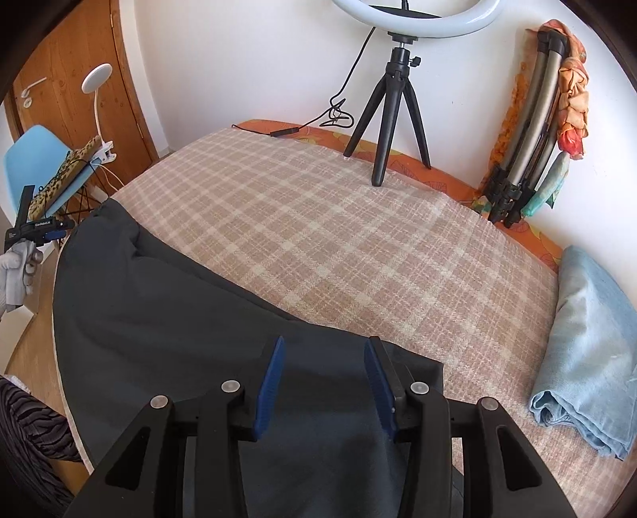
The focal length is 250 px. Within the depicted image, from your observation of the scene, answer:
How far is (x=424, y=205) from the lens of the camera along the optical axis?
0.280 meters

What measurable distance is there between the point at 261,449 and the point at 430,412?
128mm

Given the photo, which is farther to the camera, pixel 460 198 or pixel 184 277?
pixel 460 198

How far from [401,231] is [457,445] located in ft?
0.731

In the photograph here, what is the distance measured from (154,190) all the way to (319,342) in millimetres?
427

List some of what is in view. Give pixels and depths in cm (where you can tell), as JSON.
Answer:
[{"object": "pants", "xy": [167, 319], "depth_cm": 19.2}, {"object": "bed", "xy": [319, 239], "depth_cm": 25.8}, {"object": "folded light-blue cloth", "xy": [589, 343]}]

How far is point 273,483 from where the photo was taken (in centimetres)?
11.9

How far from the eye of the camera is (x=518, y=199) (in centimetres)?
23.1

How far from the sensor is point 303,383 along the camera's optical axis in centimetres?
15.9

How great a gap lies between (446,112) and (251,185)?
319 mm

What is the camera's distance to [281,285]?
0.741 ft

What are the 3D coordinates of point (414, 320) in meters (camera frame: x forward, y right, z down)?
(0.201, 0.081, 0.039)

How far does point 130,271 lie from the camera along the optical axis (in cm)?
22.0

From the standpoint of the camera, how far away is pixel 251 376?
0.082m

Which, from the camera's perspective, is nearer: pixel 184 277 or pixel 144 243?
pixel 184 277

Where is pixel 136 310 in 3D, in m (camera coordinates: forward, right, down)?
(0.197, -0.190, 0.035)

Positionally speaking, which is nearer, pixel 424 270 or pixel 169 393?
pixel 169 393

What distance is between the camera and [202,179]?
1.179ft
